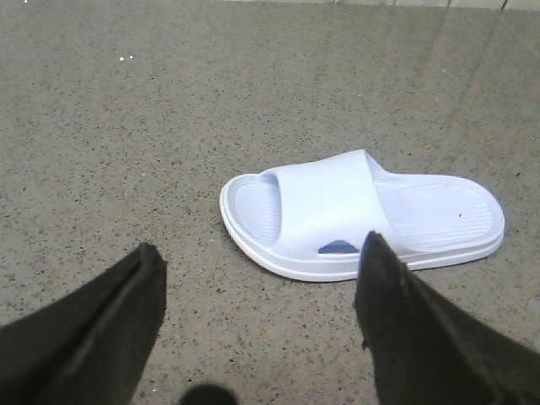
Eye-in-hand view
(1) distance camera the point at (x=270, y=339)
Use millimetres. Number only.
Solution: 287
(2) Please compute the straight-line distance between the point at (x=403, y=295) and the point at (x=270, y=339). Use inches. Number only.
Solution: 8
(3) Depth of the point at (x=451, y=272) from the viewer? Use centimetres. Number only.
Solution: 34
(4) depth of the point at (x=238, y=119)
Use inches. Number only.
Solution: 18
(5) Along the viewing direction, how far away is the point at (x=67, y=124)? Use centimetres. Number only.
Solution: 43
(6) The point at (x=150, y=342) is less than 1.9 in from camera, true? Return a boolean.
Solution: False
